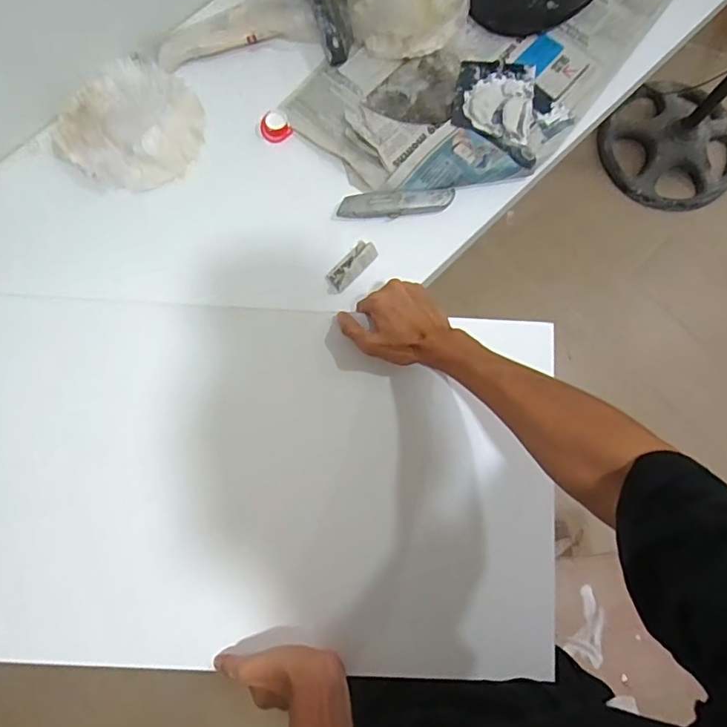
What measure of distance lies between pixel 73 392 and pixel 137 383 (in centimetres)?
7.4

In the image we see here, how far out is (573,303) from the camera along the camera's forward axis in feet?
4.924

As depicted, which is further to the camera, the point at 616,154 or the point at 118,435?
the point at 616,154

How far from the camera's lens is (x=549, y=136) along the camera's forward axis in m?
0.685

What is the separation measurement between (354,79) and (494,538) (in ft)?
1.999

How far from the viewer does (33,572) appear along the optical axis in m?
0.578

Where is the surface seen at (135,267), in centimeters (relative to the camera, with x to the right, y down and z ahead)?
(-29.3, -12.3, 66.6)

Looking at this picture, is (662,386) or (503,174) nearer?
(503,174)

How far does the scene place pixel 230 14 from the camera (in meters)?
0.714

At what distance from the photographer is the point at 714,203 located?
4.801 ft

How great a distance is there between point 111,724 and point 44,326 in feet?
4.001

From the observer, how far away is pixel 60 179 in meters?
0.658

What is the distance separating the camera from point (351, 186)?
26.41 inches

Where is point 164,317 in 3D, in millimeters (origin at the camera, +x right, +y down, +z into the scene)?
(-237, -55, 617)

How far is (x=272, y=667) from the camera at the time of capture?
480 mm

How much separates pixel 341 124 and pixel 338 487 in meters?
0.462

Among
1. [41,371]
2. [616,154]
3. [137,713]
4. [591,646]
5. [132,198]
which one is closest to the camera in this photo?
[41,371]

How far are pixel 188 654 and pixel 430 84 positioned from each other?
74.9cm

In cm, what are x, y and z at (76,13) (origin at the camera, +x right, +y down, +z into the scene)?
(-52.8, -64.4, 95.6)

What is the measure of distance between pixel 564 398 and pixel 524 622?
10.77 inches

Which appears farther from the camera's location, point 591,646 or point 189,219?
point 591,646

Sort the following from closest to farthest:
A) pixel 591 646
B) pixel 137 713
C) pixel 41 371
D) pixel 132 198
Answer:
pixel 41 371 < pixel 132 198 < pixel 591 646 < pixel 137 713

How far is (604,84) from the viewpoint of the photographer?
0.701 m
